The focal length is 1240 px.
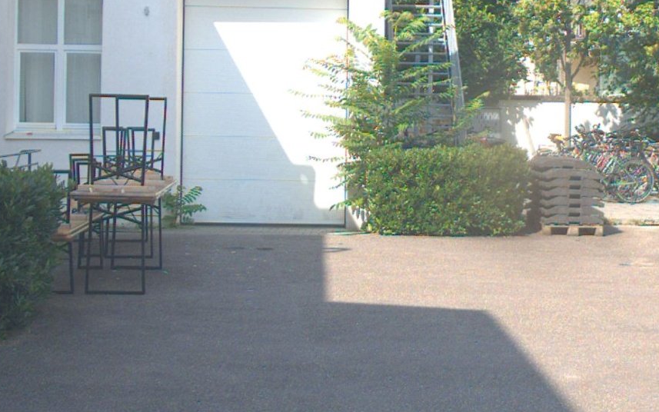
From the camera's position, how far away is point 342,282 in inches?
441

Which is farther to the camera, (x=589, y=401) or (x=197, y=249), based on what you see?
(x=197, y=249)

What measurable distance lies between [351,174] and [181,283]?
274 inches

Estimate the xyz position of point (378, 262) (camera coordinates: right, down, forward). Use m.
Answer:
(0.50, 0.55, 12.83)

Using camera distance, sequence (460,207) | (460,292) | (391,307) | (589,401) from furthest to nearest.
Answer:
(460,207)
(460,292)
(391,307)
(589,401)

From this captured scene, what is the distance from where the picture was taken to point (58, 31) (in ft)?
59.2

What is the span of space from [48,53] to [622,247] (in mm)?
8603

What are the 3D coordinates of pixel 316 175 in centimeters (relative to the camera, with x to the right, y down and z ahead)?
(-19, -43, 1853)

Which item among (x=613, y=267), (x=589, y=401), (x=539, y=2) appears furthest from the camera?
(x=539, y=2)

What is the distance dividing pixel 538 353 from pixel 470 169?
25.8ft

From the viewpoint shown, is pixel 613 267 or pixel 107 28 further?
pixel 107 28

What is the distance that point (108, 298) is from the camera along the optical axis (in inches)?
389

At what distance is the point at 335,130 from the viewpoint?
18.3 meters

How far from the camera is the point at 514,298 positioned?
10.4m

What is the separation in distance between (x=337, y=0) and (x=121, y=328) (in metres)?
10.6

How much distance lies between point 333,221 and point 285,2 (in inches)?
125

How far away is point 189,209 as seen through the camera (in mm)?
17851

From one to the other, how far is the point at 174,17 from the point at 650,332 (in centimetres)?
1040

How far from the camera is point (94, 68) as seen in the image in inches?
723

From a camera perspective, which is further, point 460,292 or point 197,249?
point 197,249

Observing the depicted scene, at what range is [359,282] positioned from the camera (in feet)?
36.9

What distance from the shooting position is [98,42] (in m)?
18.4

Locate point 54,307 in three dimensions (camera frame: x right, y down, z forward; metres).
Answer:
(-2.06, 0.72, 9.46)
